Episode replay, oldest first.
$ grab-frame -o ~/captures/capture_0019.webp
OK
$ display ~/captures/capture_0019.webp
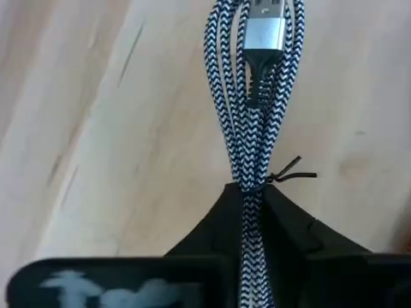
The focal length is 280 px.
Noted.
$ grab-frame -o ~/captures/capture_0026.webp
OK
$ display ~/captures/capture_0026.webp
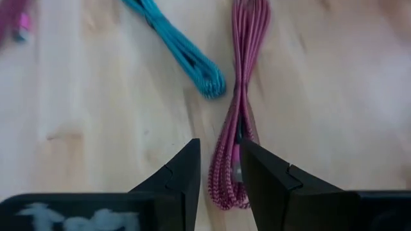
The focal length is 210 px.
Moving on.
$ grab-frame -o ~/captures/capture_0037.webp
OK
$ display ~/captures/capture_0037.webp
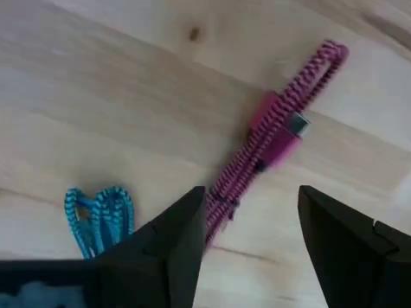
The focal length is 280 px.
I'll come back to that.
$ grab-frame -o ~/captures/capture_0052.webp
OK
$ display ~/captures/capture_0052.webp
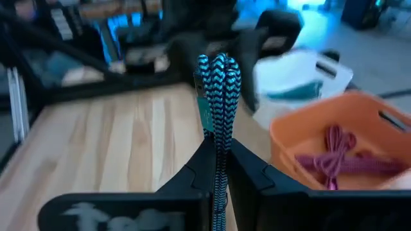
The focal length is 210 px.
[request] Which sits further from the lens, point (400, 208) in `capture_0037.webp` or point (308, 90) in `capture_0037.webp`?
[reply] point (400, 208) in `capture_0037.webp`
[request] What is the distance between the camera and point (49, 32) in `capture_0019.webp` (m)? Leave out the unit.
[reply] 0.168
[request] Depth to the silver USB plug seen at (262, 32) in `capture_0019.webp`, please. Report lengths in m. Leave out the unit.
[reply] 0.100
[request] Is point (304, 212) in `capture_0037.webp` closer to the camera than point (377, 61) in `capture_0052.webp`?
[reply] Yes.
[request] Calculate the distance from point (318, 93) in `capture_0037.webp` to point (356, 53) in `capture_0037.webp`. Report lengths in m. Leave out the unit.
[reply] 0.020
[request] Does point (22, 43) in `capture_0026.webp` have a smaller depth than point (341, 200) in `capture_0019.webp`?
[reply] No.
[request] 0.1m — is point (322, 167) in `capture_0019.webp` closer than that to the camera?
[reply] No.
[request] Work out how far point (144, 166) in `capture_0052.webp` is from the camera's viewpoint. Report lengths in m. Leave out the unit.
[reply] 0.368
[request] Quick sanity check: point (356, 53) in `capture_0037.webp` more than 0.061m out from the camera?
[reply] Yes.
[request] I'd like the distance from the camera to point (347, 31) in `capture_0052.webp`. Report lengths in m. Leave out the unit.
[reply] 2.947
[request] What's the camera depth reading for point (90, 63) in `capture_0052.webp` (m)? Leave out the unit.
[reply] 0.474
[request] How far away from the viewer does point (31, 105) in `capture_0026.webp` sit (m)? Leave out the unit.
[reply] 0.181
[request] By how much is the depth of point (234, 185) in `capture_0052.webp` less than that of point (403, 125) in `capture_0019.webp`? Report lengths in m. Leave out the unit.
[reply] 0.048
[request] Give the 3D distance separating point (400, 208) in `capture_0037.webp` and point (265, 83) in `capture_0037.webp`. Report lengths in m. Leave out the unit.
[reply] 0.104
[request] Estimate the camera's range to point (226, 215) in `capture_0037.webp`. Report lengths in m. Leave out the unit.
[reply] 0.135
